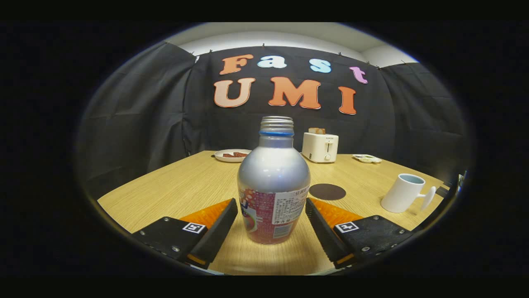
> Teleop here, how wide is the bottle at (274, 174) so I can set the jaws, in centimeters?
around 6.2 cm
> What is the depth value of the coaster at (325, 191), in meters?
around 0.287 m
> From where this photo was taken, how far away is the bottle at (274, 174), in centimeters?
around 10.1 cm
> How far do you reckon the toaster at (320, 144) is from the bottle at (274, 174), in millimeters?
around 475 mm
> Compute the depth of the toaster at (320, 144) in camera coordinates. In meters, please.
around 0.521 m
